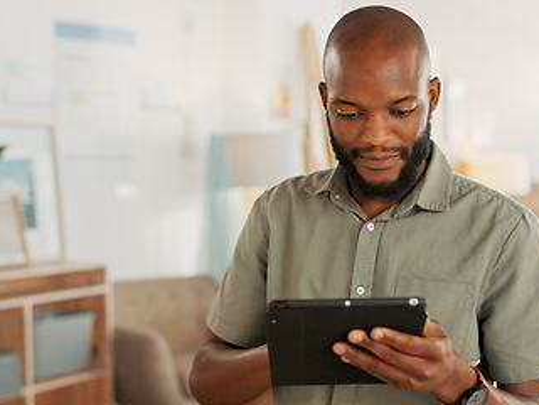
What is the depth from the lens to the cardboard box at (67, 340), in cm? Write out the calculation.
Opposite edges: (57, 310), (57, 374)
Actual size parallel to the image plane ≈ 29.0 cm
Size in pixels = 374 − 310 = 64 px
Focal length ≈ 910 px
Distance = focal length × actual size ÷ size in pixels = 910 × 29.0 ÷ 64 = 412.3 cm
